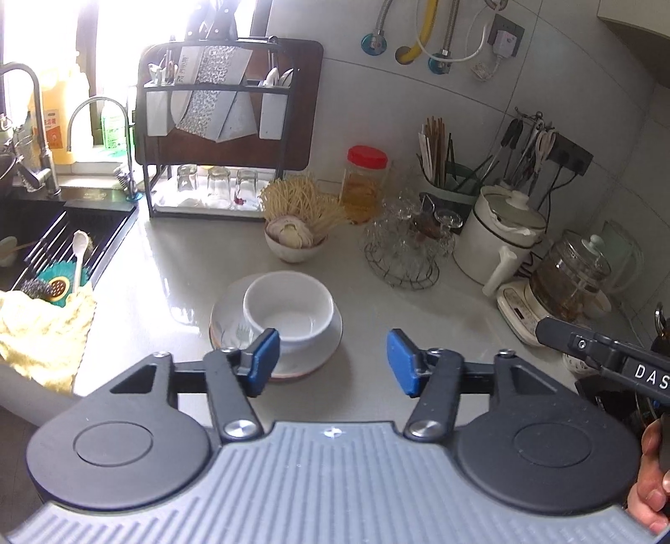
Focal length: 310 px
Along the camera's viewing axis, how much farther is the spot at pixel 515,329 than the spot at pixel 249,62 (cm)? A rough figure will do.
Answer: 8 centimetres.
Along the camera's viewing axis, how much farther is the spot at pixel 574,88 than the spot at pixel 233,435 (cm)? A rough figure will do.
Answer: 53 centimetres.
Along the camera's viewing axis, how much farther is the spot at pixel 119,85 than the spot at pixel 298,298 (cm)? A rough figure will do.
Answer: 17 centimetres.
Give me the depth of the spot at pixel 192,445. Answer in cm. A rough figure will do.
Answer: Roughly 5 centimetres.
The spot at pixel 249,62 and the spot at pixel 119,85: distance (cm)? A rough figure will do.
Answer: Best guess: 50 centimetres.
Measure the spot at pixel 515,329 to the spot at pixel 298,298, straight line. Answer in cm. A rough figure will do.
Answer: About 44 centimetres, straight-line.
